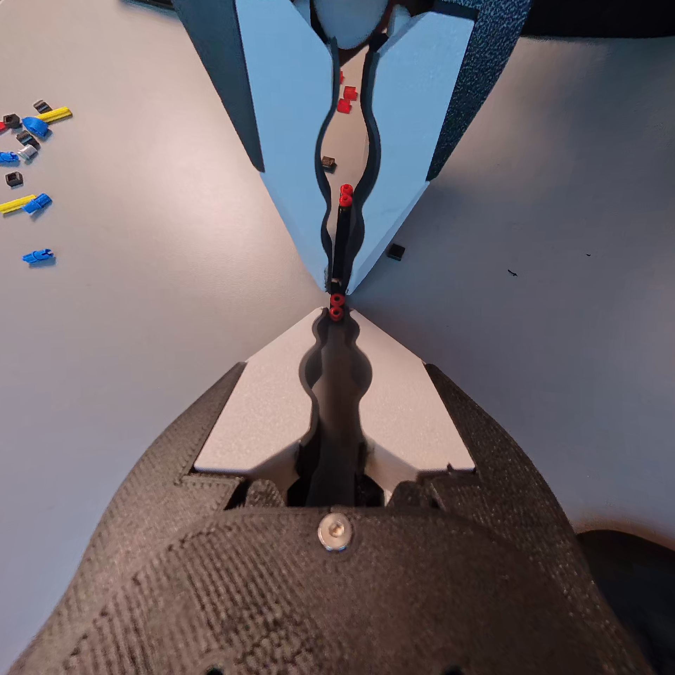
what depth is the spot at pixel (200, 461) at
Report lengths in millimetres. 65mm
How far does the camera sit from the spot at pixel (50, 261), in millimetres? 170mm
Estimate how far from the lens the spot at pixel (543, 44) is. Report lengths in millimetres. 211mm
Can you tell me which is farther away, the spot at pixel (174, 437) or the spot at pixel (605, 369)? the spot at pixel (605, 369)
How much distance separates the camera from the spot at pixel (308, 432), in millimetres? 72mm
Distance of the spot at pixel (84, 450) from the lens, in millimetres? 139mm
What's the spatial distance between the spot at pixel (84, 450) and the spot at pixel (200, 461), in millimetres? 122mm
